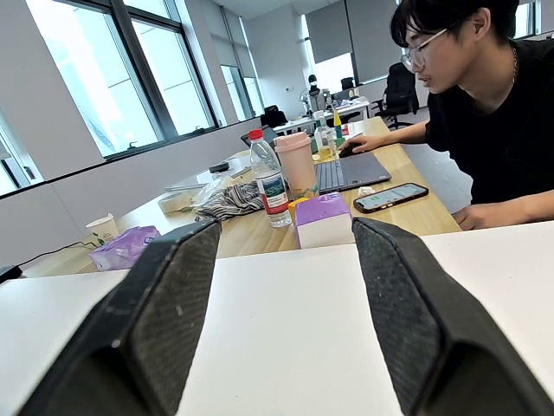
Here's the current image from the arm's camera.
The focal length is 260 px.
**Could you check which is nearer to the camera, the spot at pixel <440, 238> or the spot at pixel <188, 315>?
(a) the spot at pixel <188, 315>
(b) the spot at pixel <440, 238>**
a

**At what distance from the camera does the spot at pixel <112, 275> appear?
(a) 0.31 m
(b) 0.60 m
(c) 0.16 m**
b

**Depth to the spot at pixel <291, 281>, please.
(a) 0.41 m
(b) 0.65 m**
a

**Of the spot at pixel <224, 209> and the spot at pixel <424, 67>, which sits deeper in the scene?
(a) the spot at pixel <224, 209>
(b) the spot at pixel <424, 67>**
a

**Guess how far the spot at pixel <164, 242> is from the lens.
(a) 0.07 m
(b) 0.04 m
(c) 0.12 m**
a

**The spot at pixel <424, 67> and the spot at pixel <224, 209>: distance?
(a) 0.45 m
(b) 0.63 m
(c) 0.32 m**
b

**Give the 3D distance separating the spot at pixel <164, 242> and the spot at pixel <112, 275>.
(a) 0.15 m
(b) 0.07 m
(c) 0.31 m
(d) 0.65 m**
d

